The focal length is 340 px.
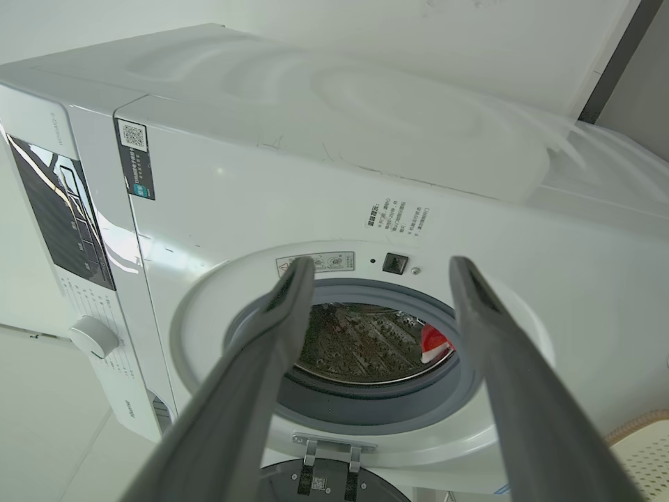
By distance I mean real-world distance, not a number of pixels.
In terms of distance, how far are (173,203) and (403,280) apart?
22.6 centimetres

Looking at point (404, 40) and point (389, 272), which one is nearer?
point (389, 272)

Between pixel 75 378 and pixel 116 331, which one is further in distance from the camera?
pixel 75 378

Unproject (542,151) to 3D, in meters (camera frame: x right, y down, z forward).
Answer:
(0.267, -0.129, 0.409)

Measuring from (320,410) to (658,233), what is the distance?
0.520 meters

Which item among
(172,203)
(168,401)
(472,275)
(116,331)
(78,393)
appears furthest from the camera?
(78,393)

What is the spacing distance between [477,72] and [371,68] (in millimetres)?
282

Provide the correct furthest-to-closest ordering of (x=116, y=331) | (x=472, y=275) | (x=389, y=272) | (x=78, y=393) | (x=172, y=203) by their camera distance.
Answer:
(x=78, y=393) → (x=116, y=331) → (x=389, y=272) → (x=172, y=203) → (x=472, y=275)

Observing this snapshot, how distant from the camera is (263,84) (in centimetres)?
39.1

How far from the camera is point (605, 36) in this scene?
64.1 cm

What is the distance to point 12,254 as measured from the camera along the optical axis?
118.4 cm

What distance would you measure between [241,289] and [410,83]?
467 mm

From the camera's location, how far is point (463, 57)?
714 millimetres

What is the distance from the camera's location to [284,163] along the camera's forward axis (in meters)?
0.272

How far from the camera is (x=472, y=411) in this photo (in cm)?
49.7

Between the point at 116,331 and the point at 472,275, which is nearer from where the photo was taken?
the point at 472,275

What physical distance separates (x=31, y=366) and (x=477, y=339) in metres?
1.747

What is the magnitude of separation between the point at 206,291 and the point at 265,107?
20.5cm

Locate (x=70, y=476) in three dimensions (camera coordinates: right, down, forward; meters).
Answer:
(-0.797, 0.683, 1.089)

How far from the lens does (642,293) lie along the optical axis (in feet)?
0.990

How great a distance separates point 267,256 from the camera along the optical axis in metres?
0.355

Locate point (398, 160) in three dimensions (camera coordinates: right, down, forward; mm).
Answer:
(56, -79, 292)

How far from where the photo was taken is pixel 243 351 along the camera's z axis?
80mm
